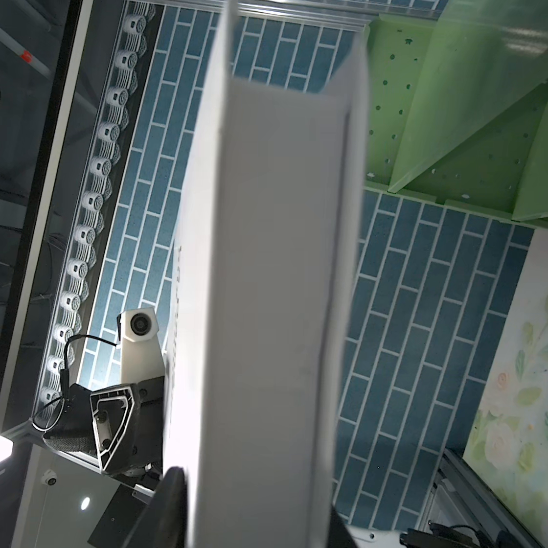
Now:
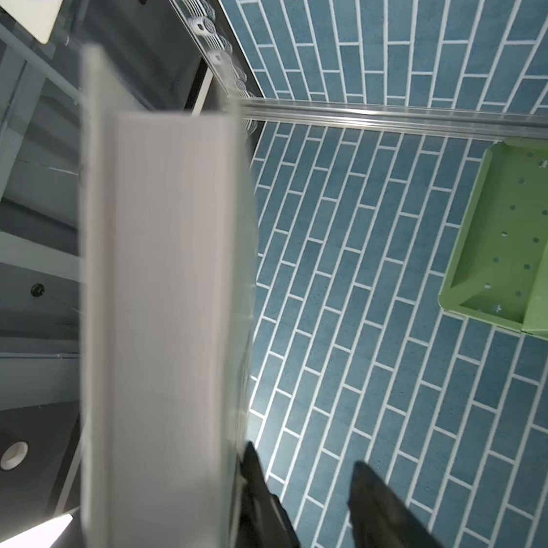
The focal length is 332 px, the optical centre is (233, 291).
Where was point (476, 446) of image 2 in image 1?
[362, 310]
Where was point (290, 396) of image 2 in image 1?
hidden
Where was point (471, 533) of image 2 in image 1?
[357, 375]
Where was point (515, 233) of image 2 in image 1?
[386, 107]
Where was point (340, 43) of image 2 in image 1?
out of view
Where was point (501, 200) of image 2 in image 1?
[376, 76]
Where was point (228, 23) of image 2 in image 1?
out of view
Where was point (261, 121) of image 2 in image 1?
[159, 5]
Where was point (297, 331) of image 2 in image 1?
hidden
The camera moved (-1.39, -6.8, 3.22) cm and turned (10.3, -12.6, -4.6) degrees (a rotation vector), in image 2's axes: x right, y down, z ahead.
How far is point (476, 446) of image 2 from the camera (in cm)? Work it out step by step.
In image 1: (362, 310)
Lens distortion: small, but non-square pixels can throw off triangulation
Depth ≈ 55.7 cm
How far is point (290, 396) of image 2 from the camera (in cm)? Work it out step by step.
In image 1: hidden, so can't triangulate
Depth ≈ 69.3 cm
